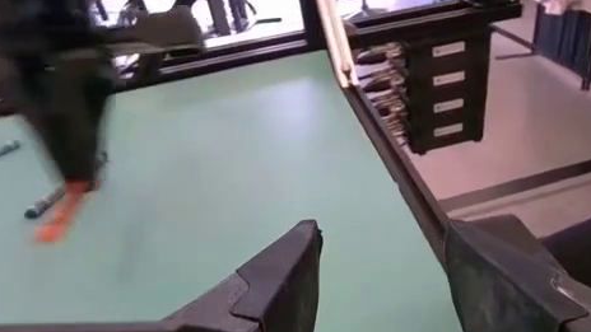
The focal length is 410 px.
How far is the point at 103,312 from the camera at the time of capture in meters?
0.248

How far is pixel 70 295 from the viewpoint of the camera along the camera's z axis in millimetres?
264

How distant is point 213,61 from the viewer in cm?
51.4

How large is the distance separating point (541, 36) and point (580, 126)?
72.9 centimetres

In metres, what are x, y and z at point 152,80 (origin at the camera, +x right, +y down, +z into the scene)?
(-0.167, -0.101, 0.511)

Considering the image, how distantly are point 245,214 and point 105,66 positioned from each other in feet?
0.409

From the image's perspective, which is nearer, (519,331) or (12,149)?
(519,331)

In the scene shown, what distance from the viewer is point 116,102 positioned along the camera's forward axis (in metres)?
0.494

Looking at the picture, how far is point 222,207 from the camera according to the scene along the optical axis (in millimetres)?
305

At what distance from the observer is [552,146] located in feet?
5.091

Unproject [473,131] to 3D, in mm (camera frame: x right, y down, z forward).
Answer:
(269, -52, 597)

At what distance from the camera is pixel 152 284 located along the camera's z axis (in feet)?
0.844

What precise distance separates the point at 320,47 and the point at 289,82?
0.082m

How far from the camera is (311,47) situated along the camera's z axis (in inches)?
20.24

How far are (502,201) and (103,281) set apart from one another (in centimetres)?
137.8

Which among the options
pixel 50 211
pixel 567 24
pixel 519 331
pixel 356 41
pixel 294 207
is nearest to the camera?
pixel 519 331

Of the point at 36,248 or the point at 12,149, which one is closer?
the point at 36,248

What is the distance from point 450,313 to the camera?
19.7 centimetres

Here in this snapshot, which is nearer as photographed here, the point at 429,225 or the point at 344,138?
the point at 429,225

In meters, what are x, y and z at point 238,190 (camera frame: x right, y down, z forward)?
(-0.042, 0.018, 0.319)

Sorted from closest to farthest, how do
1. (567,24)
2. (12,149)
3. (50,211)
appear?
(50,211) < (12,149) < (567,24)

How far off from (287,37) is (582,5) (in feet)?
5.933

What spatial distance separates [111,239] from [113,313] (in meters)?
0.068
